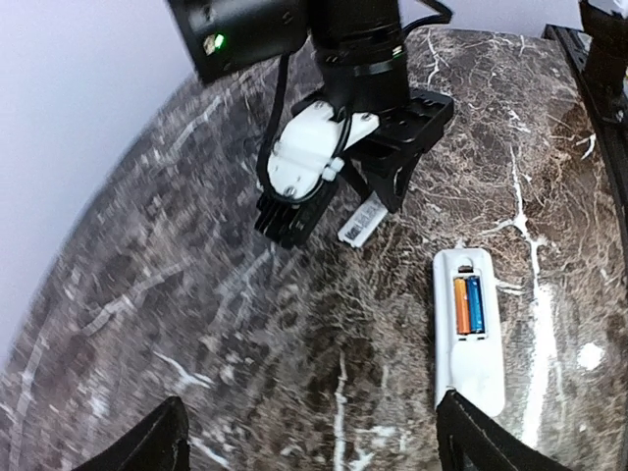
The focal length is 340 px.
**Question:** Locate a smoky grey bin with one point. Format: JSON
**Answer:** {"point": null}

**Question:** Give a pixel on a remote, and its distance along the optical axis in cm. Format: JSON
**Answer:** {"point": [470, 339], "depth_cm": 20.7}

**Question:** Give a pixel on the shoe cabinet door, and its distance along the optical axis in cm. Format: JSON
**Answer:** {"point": null, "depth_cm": null}

